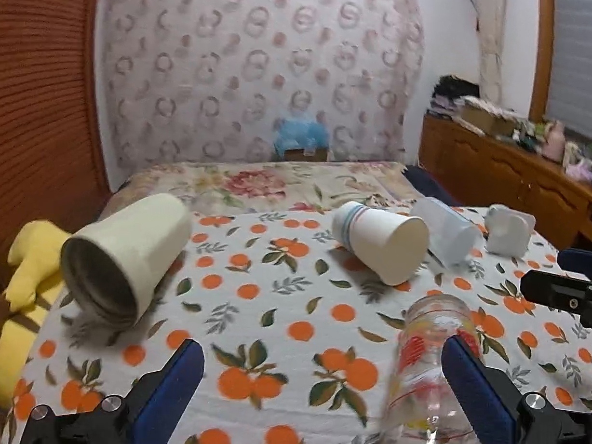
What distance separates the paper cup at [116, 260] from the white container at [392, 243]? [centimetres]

22.1 centimeters

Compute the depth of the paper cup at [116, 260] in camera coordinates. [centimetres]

17.1 centimeters

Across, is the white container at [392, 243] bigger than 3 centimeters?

yep

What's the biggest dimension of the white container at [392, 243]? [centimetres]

9.8 centimeters

